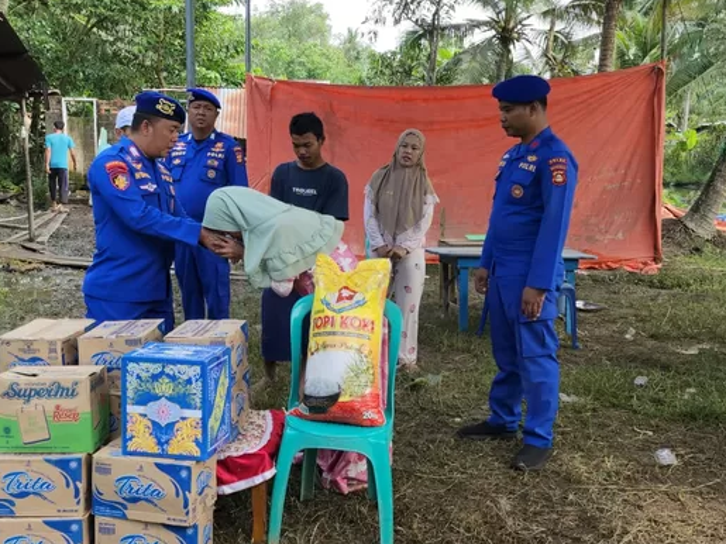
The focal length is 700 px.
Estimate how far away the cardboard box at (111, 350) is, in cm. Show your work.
Edges: (77, 339), (161, 339)
Real span ≈ 31.5 cm
Span in pixels = 161 - 77 = 84 px
Distance from the camera = focal length · real span / span in pixels = 700 · 31.5 / 84 = 262.5 cm
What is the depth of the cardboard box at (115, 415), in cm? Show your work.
Edges: (114, 391), (114, 438)
Real span ≈ 17.5 cm
Span in pixels = 438 - 391 = 47 px
Distance from the camera = focal length · real span / span in pixels = 700 · 17.5 / 47 = 260.6 cm
